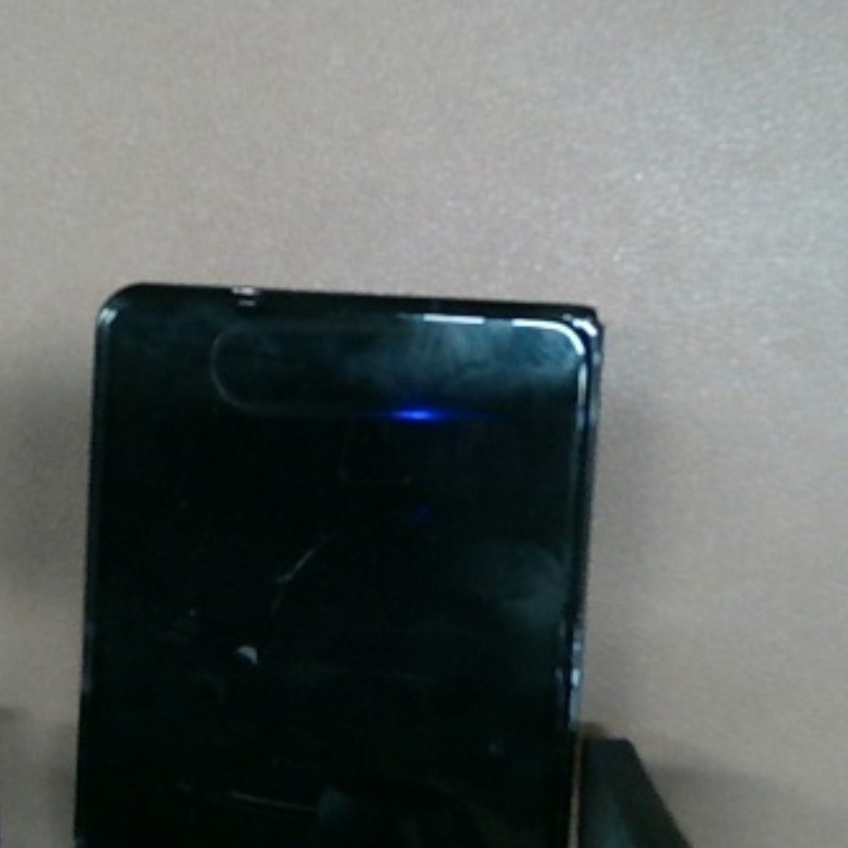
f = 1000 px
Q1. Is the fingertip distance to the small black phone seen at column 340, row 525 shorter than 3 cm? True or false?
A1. false

